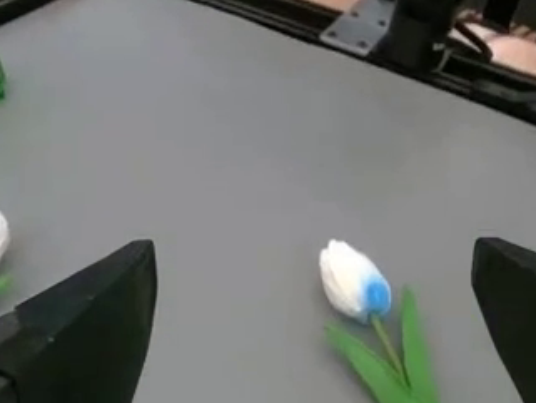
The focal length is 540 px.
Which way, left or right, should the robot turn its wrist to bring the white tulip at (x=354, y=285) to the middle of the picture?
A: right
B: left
A: right
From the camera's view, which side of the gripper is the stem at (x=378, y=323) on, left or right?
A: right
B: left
A: right
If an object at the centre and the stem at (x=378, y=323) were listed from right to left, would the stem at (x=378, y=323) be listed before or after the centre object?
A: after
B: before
B: before
